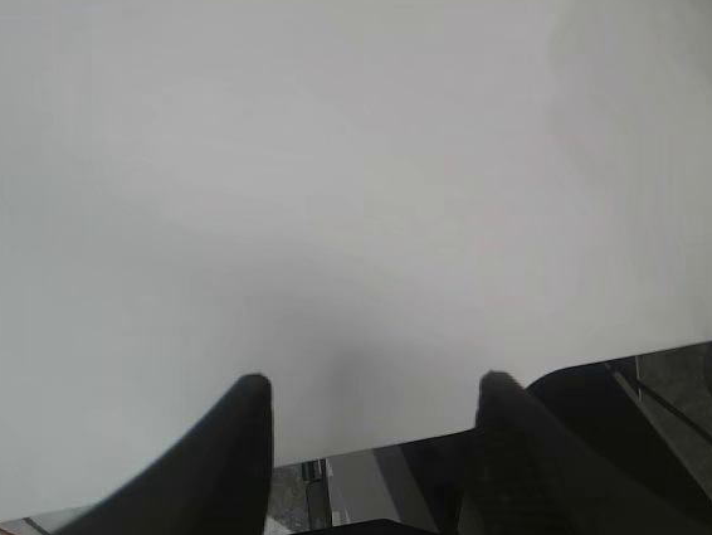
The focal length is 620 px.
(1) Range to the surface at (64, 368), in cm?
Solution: I'd say 32.1 cm.
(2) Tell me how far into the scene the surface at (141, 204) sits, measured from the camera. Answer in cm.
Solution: The depth is 32.2 cm.
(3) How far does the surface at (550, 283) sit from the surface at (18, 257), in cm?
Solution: I get 28.2 cm.
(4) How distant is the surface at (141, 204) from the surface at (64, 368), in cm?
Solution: Roughly 9.2 cm.
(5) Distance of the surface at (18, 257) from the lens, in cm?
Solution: It's about 31.7 cm away.
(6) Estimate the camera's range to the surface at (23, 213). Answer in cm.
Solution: Estimated at 31.7 cm.
